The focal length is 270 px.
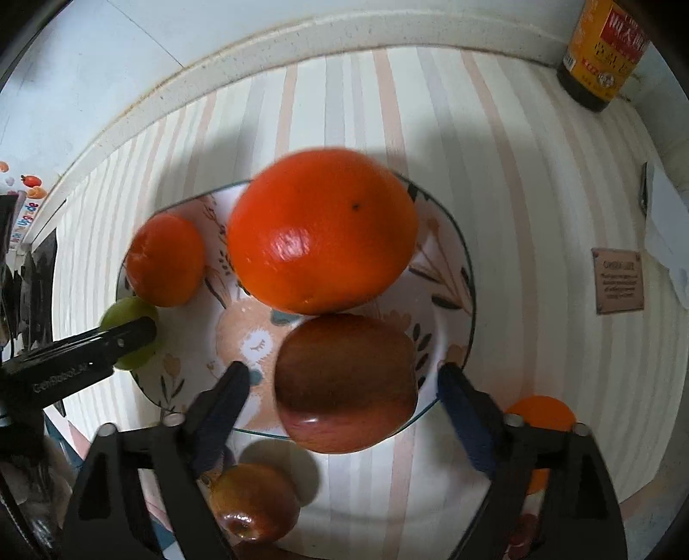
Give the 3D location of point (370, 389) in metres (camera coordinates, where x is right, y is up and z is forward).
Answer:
(0.010, -0.036, 0.093)

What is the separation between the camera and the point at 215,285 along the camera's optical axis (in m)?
0.17

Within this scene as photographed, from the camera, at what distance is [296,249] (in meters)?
0.09

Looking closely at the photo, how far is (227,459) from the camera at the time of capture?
0.17m

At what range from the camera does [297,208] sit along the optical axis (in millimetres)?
89

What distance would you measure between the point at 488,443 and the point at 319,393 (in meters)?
0.06

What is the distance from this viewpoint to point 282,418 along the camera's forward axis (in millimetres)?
101

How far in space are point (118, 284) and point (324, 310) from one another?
0.21 m

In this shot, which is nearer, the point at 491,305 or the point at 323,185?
the point at 323,185

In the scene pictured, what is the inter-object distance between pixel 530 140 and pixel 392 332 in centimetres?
18.4

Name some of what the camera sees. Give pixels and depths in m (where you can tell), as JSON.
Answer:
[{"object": "dark red apple", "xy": [345, 384], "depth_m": 0.093}, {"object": "small red apple", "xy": [254, 502], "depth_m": 0.119}, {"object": "yellow label", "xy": [603, 52]}, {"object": "smaller orange", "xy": [166, 261], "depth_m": 0.135}]

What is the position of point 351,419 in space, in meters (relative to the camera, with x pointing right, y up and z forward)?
(0.003, -0.048, 0.093)

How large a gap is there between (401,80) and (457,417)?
23.4cm

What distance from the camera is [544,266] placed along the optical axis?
137 mm

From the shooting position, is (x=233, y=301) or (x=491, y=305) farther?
(x=233, y=301)

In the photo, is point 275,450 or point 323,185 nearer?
point 323,185

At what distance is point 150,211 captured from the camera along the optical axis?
21.0cm

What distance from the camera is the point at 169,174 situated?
20.7 centimetres
